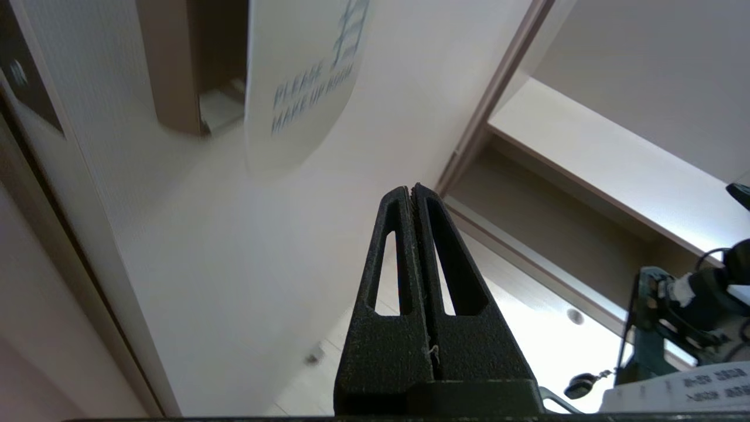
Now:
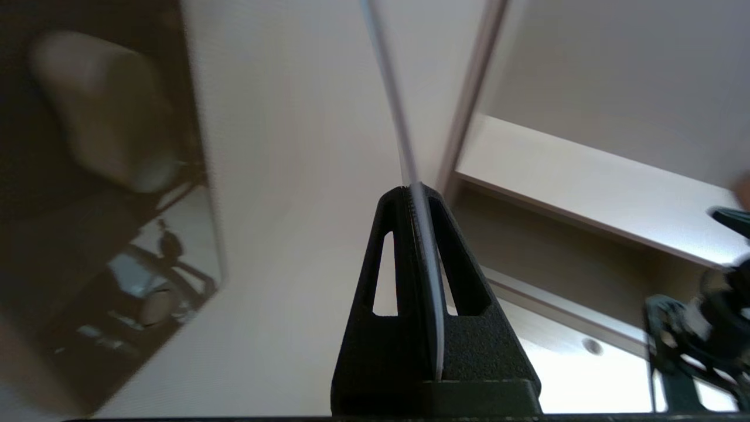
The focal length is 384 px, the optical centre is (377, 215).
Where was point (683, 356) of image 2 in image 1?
[661, 320]
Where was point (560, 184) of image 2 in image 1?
[582, 155]
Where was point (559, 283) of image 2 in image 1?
[558, 252]
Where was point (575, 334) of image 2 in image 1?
[562, 302]
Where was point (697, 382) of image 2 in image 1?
[667, 341]
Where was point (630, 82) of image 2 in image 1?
[680, 65]
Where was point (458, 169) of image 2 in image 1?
[489, 120]
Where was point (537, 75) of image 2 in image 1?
[585, 42]
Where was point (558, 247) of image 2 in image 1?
[564, 219]
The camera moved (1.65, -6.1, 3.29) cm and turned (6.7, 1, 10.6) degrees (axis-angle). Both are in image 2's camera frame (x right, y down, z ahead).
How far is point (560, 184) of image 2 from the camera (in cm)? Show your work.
In image 1: (582, 155)
Lens distortion: small
With the camera's turn undone = (582, 155) rotated by (-6.7, -1, -10.6) degrees = (560, 165)
Disparity in y = 165 - 184 = -19 px
Pixels from centre = 165 - 215 = -50 px
Depth = (focal length * move down - pixels from centre * move ahead) / disparity = (384 * (-6.1) - (-50) * 3.29) / (-19) = (-2342.4 - (-164.5)) / (-19) = -2177.9 / (-19) = 114.6 cm
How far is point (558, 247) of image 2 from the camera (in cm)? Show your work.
In image 1: (564, 219)
Lens distortion: small
With the camera's turn undone = (564, 219) rotated by (-6.7, -1, -10.6) degrees = (558, 230)
Disparity in y = 230 - 247 = -17 px
Pixels from centre = 230 - 215 = 15 px
Depth = (focal length * move down - pixels from centre * move ahead) / disparity = (384 * (-6.1) - 15 * 3.29) / (-17) = (-2342.4 - 49.35) / (-17) = -2391.75 / (-17) = 140.7 cm
